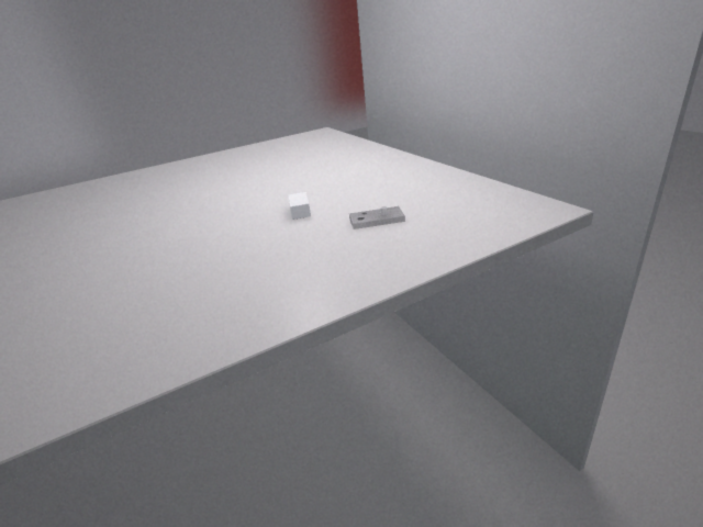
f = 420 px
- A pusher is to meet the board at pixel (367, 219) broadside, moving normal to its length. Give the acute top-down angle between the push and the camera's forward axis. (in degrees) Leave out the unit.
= 8
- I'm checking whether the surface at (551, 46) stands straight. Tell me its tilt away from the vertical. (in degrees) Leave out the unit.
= 0
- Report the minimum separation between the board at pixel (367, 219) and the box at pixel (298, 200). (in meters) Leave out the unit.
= 0.088
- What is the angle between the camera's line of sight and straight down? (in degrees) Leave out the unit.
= 60
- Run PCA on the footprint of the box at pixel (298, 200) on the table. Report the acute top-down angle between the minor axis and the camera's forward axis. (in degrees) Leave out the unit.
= 79
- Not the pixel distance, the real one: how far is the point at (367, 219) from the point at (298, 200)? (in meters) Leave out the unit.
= 0.172
